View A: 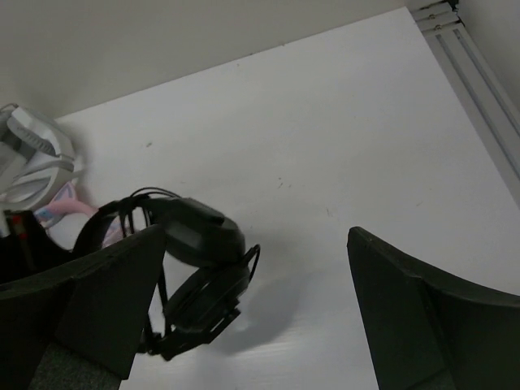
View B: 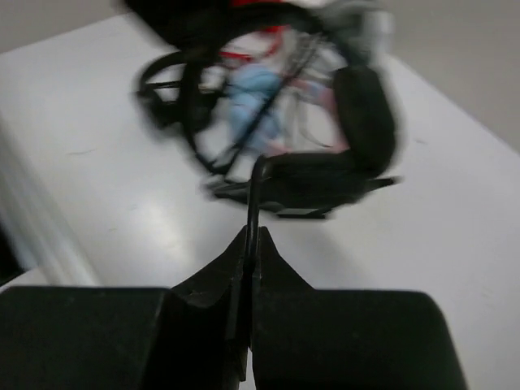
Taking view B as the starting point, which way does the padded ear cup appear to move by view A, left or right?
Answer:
left
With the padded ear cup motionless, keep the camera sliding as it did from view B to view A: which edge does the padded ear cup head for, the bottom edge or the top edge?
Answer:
the bottom edge
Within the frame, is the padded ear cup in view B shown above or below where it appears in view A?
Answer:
above
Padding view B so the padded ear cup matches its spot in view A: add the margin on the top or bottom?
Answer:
top
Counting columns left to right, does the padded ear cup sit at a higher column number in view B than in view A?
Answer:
yes
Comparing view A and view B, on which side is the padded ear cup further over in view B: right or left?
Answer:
right
